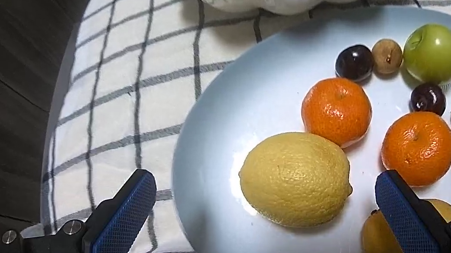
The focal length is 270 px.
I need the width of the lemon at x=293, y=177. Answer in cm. Approximately 5.7 cm.
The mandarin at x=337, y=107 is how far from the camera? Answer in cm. Maybe 15.4 cm.
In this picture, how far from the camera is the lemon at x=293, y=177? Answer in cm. It's about 12.3 cm away.
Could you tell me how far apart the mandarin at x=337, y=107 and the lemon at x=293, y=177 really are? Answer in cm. About 5.3 cm apart.
